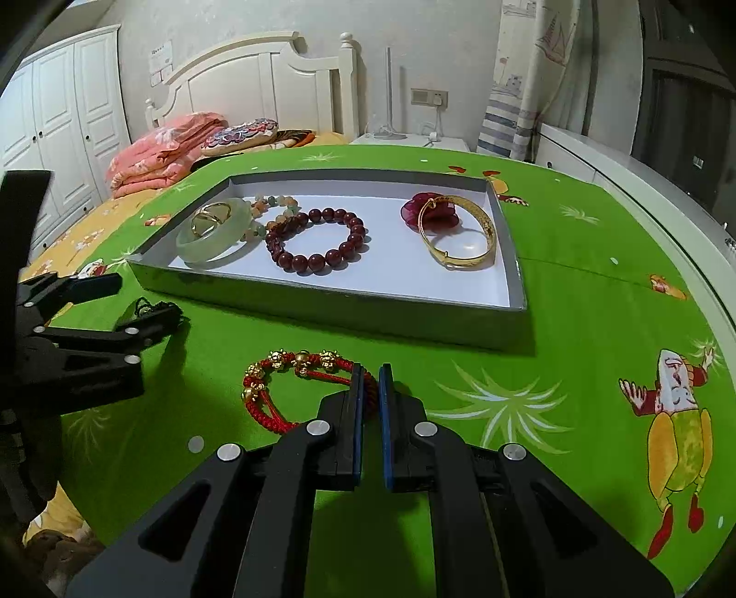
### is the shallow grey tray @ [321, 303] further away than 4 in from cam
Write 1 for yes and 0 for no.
1

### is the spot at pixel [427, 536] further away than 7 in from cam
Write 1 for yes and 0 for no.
0

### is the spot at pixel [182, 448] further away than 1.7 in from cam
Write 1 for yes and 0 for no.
1

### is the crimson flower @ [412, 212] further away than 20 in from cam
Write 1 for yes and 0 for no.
0

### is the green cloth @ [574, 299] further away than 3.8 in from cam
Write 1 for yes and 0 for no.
1

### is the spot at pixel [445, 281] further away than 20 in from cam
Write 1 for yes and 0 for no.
0

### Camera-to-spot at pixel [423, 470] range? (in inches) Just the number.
2.6

